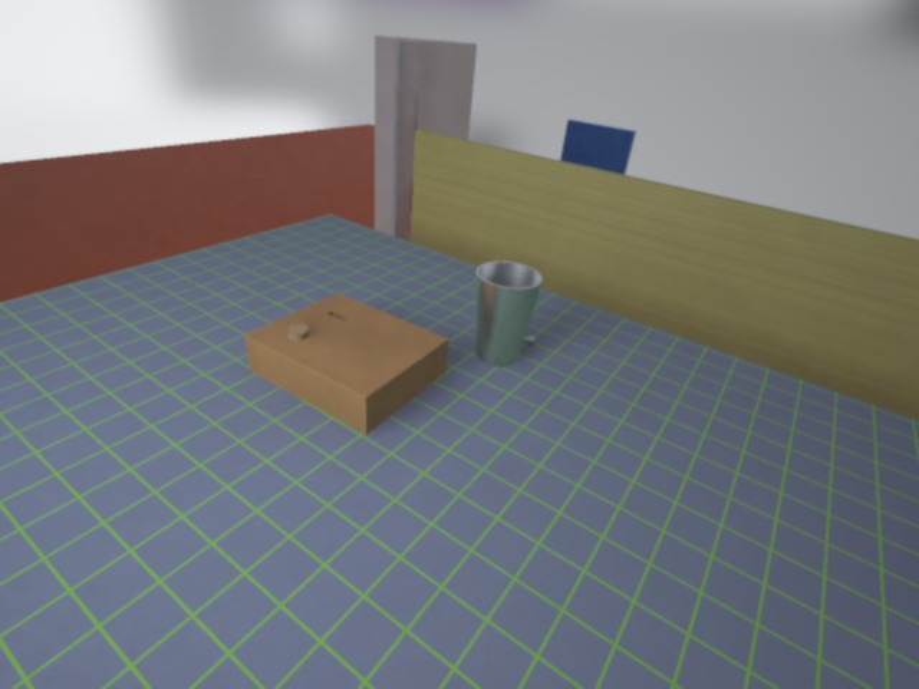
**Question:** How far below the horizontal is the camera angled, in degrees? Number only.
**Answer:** 32

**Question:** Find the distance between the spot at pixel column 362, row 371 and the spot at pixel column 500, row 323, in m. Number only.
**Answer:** 0.171

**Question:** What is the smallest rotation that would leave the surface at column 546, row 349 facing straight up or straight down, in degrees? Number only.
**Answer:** 0

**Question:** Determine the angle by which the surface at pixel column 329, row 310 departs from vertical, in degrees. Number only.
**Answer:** 87

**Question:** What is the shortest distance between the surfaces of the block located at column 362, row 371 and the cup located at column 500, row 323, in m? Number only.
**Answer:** 0.048

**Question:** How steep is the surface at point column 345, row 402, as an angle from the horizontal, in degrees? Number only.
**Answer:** 90

